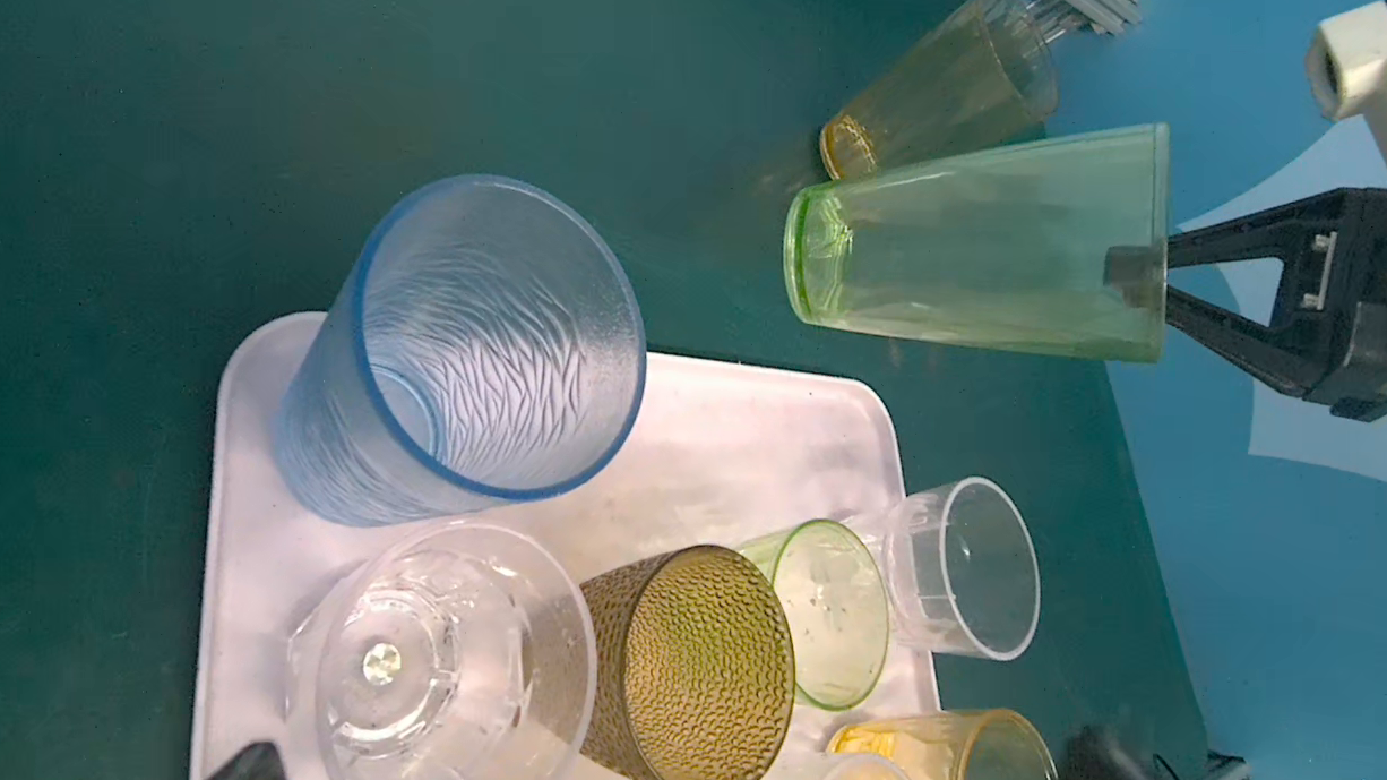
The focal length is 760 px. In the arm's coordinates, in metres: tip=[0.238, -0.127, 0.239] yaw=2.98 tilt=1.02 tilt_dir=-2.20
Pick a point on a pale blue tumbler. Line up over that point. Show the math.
Pale blue tumbler: pixel (532, 330)
Going straight down, the gripper lands at: (277, 712)
Offset right in the picture ≈ 0.041 m
Offset up in the picture ≈ 0.109 m
Picture right, in the arm's axes = (cos(yaw), sin(yaw)) = (cos(2.98), sin(2.98)) = (-0.987, 0.161)
Picture up, in the arm's axes = (-sin(yaw), cos(yaw)) = (-0.161, -0.987)
Move = offset right * picture right + offset up * picture up = 0.041 * (-0.987, 0.161) + 0.109 * (-0.161, -0.987) = (-0.058, -0.101) m
New position = tip + move = (0.238, -0.127) + (-0.058, -0.101) = (0.180, -0.228) m
Length of the move = sqrt((-0.058)^2 + (-0.101)^2) = 0.116 m
Already lined up (within 0.02 m)? 0.116 >= 0.02, so no
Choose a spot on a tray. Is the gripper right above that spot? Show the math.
Tray: pixel (750, 452)
Going straight down, the gripper lands at: (277, 712)
Offset right in the picture ≈ 0.219 m
Offset up in the picture ≈ 0.115 m
Picture right, in the arm's axes = (cos(yaw), sin(yaw)) = (cos(2.98), sin(2.98)) = (-0.987, 0.161)
Picture up, in the arm's axes = (-sin(yaw), cos(yaw)) = (-0.161, -0.987)
Move = offset right * picture right + offset up * picture up = 0.219 * (-0.987, 0.161) + 0.115 * (-0.161, -0.987) = (-0.235, -0.078) m
New position = tip + move = (0.238, -0.127) + (-0.235, -0.078) = (0.003, -0.205) m
Length of the move = sqrt((-0.235)^2 + (-0.078)^2) = 0.248 m
Lined up (within 0.02 m)? 0.248 >= 0.02, so no
